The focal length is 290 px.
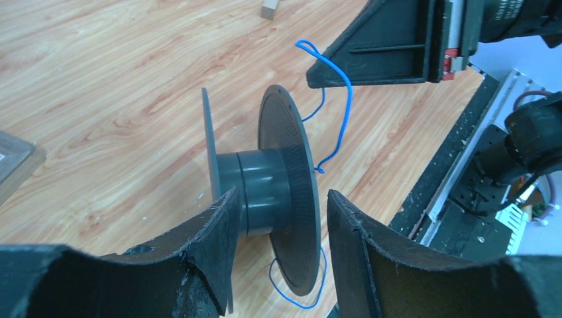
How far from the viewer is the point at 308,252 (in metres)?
0.20

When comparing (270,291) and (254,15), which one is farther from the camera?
(254,15)

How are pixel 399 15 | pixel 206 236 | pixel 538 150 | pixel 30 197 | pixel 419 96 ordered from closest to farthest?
pixel 206 236 → pixel 399 15 → pixel 30 197 → pixel 538 150 → pixel 419 96

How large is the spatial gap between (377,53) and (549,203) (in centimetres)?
46.8

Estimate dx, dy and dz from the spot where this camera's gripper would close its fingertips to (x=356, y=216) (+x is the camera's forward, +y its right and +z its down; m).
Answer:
(-0.042, 0.028, 0.003)

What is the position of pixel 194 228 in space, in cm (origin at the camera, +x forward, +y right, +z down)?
(9.1, -2.9, 2.1)

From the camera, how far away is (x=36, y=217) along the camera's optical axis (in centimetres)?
31.9

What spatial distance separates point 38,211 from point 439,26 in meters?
0.43

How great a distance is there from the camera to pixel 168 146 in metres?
0.39

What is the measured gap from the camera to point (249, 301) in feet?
1.05

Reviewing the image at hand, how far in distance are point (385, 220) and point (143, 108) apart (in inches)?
14.91

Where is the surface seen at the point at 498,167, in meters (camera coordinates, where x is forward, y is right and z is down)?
(0.432, 0.324, 0.008)

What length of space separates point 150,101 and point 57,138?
12.4 cm

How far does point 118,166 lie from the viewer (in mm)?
364

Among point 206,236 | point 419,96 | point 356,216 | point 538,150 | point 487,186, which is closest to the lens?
point 206,236

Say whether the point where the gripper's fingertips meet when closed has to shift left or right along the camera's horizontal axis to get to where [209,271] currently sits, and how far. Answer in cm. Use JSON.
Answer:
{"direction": "left", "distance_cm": 2.2}

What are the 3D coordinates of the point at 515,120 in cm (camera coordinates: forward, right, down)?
(38.3, 31.1, -5.5)

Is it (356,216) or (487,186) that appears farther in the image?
(487,186)

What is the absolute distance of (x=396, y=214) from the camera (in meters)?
0.41

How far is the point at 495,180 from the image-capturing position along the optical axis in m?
0.45

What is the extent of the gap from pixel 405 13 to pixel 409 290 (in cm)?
19.2

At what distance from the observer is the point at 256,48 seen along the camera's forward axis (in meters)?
0.51

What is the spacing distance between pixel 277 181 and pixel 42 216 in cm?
29.0

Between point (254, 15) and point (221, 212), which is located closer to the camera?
point (221, 212)

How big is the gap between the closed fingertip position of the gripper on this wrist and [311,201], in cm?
4.9

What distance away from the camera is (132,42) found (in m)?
0.46

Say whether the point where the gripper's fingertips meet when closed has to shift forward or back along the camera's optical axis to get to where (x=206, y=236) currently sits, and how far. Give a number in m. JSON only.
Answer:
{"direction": "back", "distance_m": 0.064}
